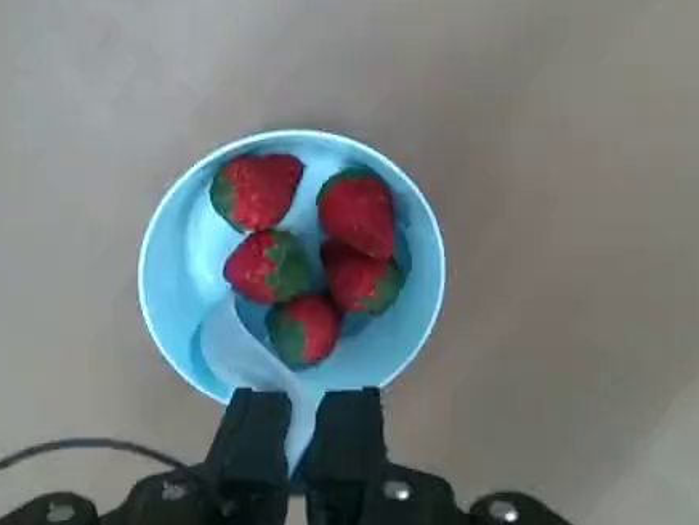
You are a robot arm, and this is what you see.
How far apart, point to point, are pixel (x=513, y=418) and the blue bowl at (x=173, y=284)?
My estimate is 19.0 cm.

Between pixel (x=24, y=310) and pixel (x=332, y=341), what's the distance?
The distance is about 14.1 cm.

Tell me which of pixel (x=332, y=341) and pixel (x=513, y=418) sits nearer to the lens.
Going with pixel (x=332, y=341).

From the camera, how far is the blue bowl at (x=173, y=284)?
25.6 cm from the camera.

Determine whether pixel (x=24, y=310) is positioned farther from the camera than pixel (x=496, y=394). (yes/no)
no

